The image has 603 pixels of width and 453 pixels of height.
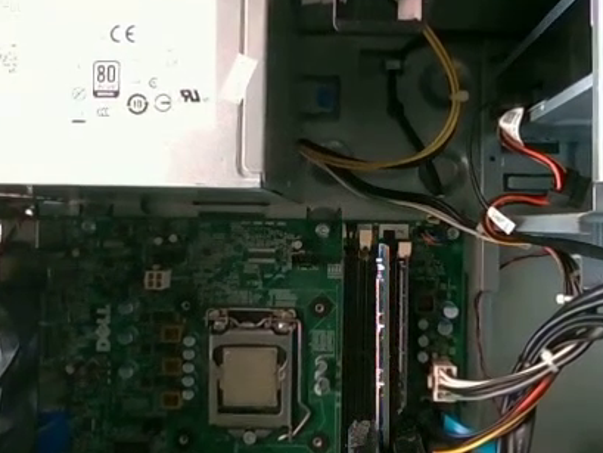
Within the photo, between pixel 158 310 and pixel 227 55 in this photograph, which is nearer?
pixel 227 55

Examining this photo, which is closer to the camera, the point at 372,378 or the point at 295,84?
the point at 295,84

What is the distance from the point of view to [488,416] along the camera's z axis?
0.304m

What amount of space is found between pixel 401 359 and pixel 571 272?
0.098 metres

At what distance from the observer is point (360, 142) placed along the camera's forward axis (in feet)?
1.103

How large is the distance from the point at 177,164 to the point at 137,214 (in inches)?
6.39

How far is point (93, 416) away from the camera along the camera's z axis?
1.109 feet

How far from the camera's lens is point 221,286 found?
33.2 centimetres

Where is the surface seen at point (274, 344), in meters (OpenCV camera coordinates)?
(-0.014, 0.065, 0.326)

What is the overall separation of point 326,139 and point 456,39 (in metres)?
0.093

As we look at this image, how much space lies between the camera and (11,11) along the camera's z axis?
195mm

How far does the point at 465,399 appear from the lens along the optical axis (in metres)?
0.287

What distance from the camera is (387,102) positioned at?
335 mm

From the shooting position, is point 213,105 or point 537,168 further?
point 537,168

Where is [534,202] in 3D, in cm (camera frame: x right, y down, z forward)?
(10.7, -1.1, 26.0)

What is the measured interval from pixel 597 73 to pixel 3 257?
277 millimetres

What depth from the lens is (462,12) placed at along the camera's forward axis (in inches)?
11.09

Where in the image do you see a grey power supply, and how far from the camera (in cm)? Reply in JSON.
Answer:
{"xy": [72, 62], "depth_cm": 19.3}
